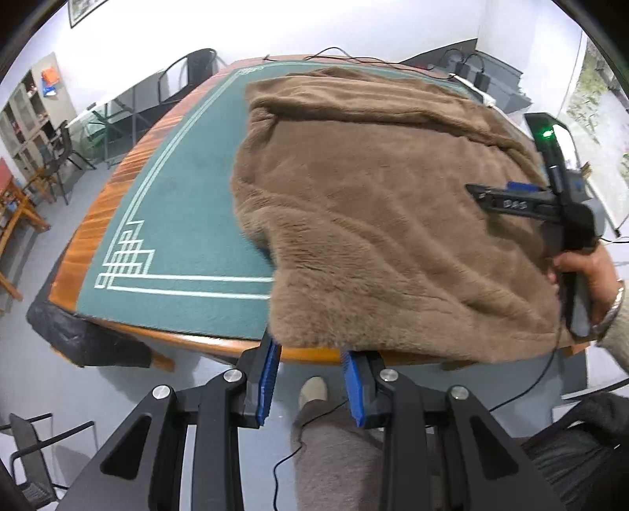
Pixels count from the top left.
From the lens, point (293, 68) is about 49.8 cm away.
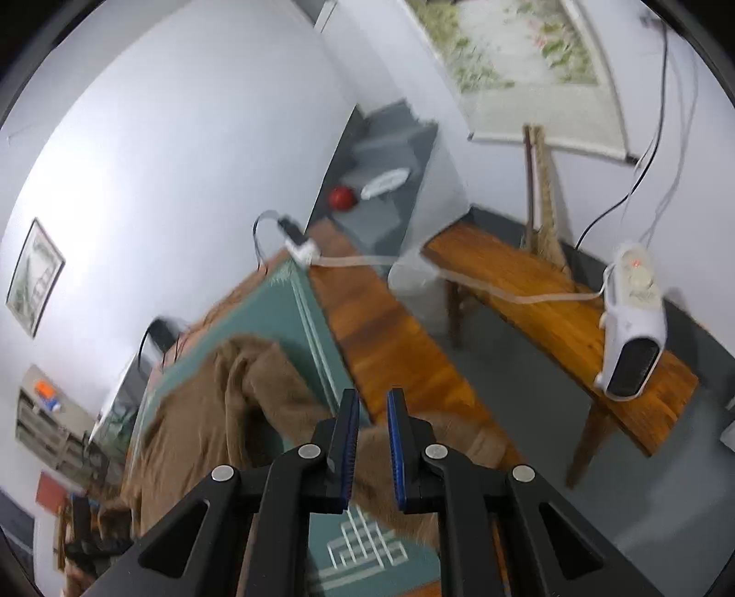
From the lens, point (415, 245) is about 151.8 cm away.
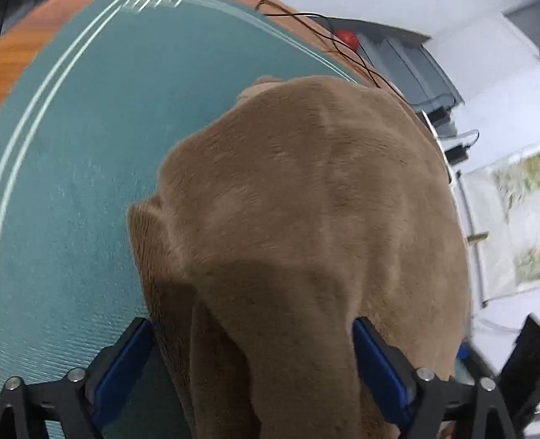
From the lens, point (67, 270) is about 10.8 cm away.
